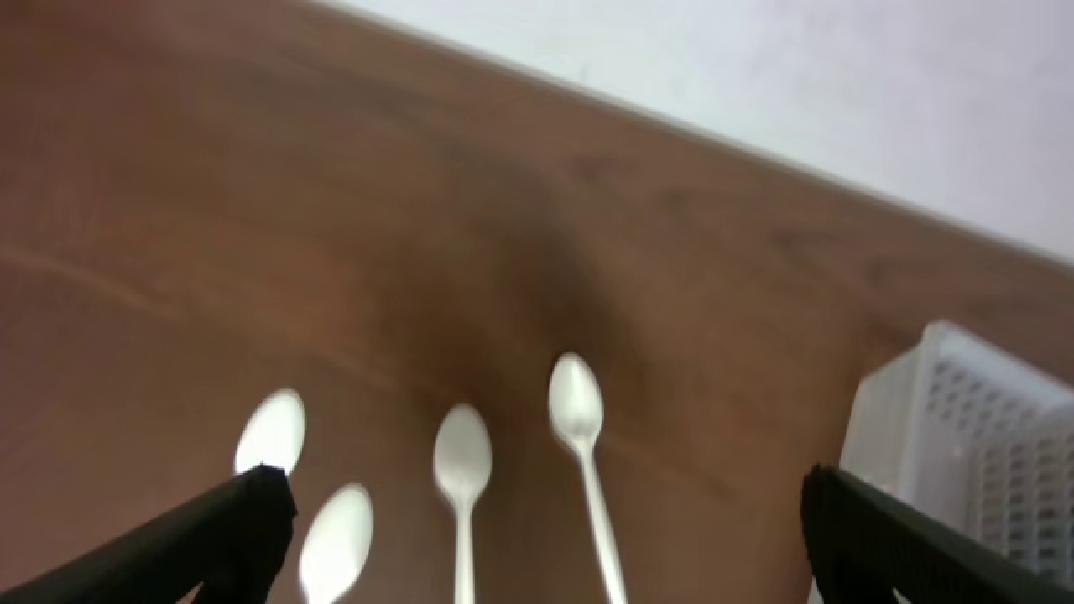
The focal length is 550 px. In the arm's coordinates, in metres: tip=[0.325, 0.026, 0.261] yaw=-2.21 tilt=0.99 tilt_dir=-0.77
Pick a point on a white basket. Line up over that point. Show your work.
White basket: at (957, 400)
Where the gripper would land: (446, 579)
Error right in the picture ≈ 0.359 m
Error up in the picture ≈ 0.122 m
Picture right, in the arm's axes = (cos(yaw), sin(yaw)) = (cos(-2.21), sin(-2.21)) = (-0.597, -0.803)
Picture up, in the arm's axes = (-sin(yaw), cos(yaw)) = (0.803, -0.597)
Move = error right × picture right + error up × picture up = 0.359 × (-0.597, -0.803) + 0.122 × (0.803, -0.597) = (-0.116, -0.361) m
New position = tip + move = (0.325, 0.026) + (-0.116, -0.361) = (0.209, -0.335) m
Length of the move = √((-0.116)² + (-0.361)²) = 0.379 m
Lined up before moving (within 0.02 m)? 0.379 ≥ 0.02, so no
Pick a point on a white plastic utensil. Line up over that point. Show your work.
White plastic utensil: at (576, 405)
Where the gripper would land: (446, 579)
Error right in the picture ≈ 0.078 m
Error up in the picture ≈ 0.111 m
Picture right, in the arm's axes = (cos(yaw), sin(yaw)) = (cos(-2.21), sin(-2.21)) = (-0.597, -0.803)
Picture up, in the arm's axes = (-sin(yaw), cos(yaw)) = (0.803, -0.597)
Move = error right × picture right + error up × picture up = 0.078 × (-0.597, -0.803) + 0.111 × (0.803, -0.597) = (0.043, -0.129) m
New position = tip + move = (0.325, 0.026) + (0.043, -0.129) = (0.368, -0.103) m
Length of the move = √(0.043² + (-0.129)²) = 0.136 m
Lined up before moving (within 0.02 m)? 0.136 ≥ 0.02, so no
